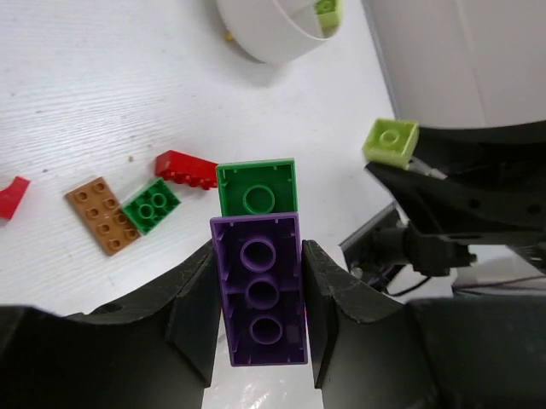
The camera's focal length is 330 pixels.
Query: Could you estimate how far the spot at pixel 207,180 is from the camera? Tell me briefly.
Result: Close to 34.1 cm.
Query: If you measured straight from the spot at pixel 207,180 to the spot at pixel 395,285 with a ruler, what would you get? Tell me briefly.
Result: Somewhere around 44.5 cm.
Query: Check: the spot at pixel 169,144 nearer than 16 cm to camera? (Y/N)
Result: N
Query: how far away is the spot at pixel 395,285 from the camera in this shot
Answer in a sentence.
Result: That's 62.5 cm.
Query: Estimate the distance from the camera to the spot at pixel 343,96. Tell me briefly.
Result: Looks like 57.8 cm.
Query: Okay, how far behind the spot at pixel 188,279 does the spot at pixel 215,317 sit? Answer in a sentence.
Result: The spot at pixel 215,317 is 2.5 cm farther back.
